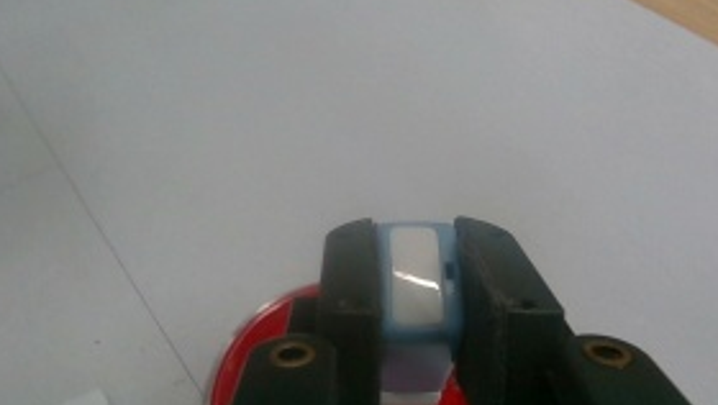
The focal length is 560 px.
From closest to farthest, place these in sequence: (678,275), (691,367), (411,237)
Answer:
(411,237) < (691,367) < (678,275)

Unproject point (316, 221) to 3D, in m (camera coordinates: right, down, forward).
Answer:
(-0.016, 0.007, 0.208)

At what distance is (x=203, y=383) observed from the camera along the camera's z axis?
167 millimetres

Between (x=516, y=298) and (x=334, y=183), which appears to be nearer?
(x=516, y=298)

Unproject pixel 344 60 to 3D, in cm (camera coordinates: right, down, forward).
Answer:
(-0.7, -6.8, 27.2)

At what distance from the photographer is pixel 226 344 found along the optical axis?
6.91 inches

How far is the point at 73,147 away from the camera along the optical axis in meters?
0.230

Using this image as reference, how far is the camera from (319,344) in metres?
0.071

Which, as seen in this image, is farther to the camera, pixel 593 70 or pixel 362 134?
pixel 593 70

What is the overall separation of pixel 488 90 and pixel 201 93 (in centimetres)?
13.1

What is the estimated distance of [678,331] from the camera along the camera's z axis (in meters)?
0.182

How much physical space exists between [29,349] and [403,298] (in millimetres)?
142

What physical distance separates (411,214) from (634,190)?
3.63 inches

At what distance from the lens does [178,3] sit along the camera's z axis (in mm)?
298

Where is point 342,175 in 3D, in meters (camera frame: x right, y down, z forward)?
(-0.007, -0.010, 0.224)

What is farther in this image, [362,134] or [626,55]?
[626,55]

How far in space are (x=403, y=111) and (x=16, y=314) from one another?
0.549ft

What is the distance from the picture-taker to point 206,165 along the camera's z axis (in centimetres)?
22.5

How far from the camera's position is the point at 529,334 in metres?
0.072

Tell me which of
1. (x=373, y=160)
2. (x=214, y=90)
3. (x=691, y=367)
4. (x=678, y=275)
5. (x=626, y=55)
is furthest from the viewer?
(x=626, y=55)

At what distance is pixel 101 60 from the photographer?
267 mm

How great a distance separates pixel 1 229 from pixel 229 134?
91 millimetres

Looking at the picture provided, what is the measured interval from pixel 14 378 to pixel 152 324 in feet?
0.138
